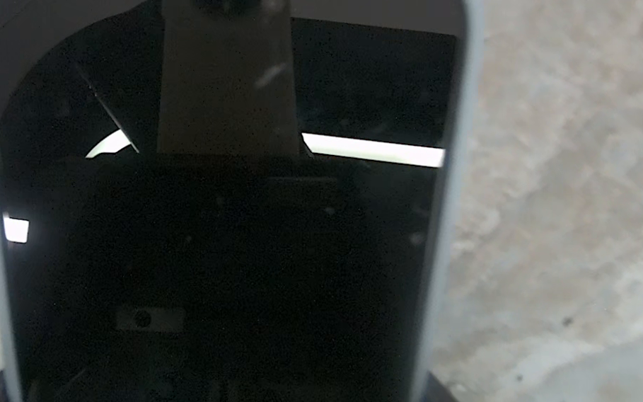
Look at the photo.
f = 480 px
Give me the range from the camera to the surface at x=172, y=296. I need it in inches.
Approximately 3.2in.
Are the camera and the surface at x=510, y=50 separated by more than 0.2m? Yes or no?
No.
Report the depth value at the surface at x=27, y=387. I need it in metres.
Approximately 0.082m.
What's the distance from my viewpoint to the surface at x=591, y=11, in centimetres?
Approximately 8.8cm.
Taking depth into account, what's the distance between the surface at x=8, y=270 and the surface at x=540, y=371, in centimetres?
Approximately 10.6cm.
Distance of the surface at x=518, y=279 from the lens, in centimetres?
Approximately 10.6cm.
